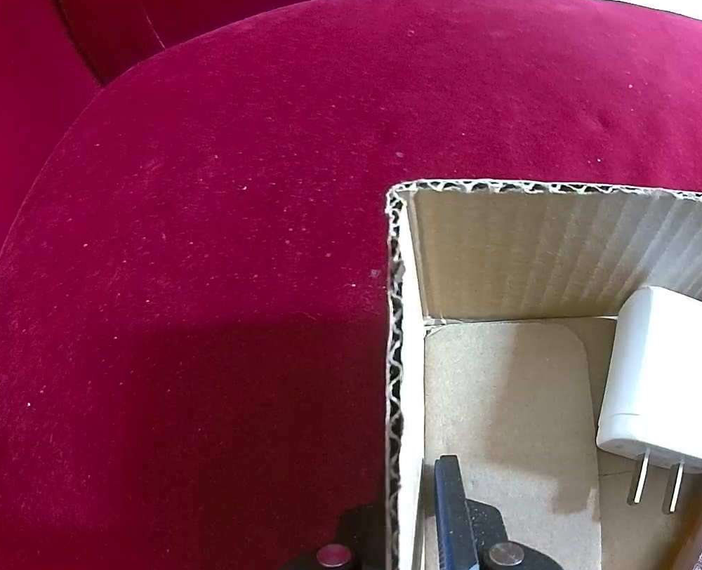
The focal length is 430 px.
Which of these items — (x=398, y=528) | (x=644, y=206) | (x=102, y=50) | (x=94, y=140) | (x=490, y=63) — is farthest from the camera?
(x=102, y=50)

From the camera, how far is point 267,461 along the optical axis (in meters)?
0.136

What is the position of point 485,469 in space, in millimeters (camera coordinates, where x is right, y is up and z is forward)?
(40, -55, 118)

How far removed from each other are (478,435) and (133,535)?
134mm

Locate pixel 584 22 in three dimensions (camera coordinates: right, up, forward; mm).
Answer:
(147, 190, 229)

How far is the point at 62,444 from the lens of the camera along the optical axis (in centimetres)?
15.7

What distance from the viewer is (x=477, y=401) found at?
12.9 centimetres

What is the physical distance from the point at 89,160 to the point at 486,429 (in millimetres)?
301

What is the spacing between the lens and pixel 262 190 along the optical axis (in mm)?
197

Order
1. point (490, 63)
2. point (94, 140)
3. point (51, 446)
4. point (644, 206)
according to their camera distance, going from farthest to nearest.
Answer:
1. point (94, 140)
2. point (490, 63)
3. point (51, 446)
4. point (644, 206)

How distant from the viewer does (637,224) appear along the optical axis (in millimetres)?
91

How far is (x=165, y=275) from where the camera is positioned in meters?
0.186

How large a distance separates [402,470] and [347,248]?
0.111 m

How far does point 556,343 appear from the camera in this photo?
0.131 meters

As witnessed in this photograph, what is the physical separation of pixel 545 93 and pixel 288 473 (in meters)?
0.212

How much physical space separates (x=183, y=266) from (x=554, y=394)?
158 millimetres

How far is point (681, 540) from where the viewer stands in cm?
8.4

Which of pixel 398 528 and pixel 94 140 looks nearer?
pixel 398 528

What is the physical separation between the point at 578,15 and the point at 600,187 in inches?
9.80

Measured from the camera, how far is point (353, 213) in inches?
7.03

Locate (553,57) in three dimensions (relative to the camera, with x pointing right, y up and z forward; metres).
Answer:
(0.109, 0.138, 0.211)

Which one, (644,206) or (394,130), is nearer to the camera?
(644,206)

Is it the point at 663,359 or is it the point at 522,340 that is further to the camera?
the point at 522,340
